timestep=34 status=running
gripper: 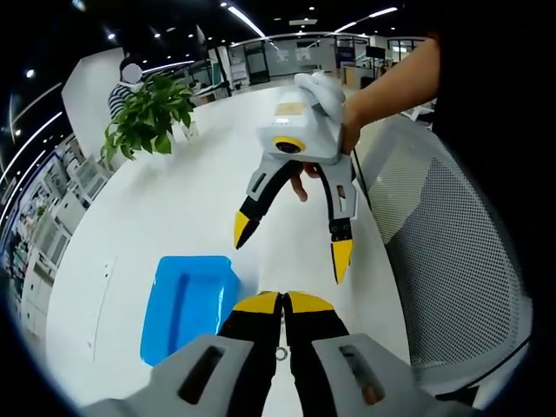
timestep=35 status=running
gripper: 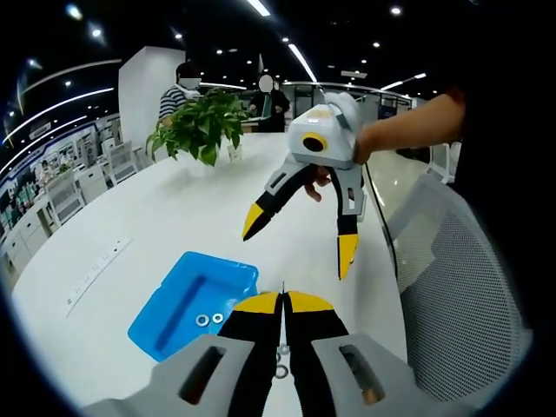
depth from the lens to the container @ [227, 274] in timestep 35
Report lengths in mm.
246
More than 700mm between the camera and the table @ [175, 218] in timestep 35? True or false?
false
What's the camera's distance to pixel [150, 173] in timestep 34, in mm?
576
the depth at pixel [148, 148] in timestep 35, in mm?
504
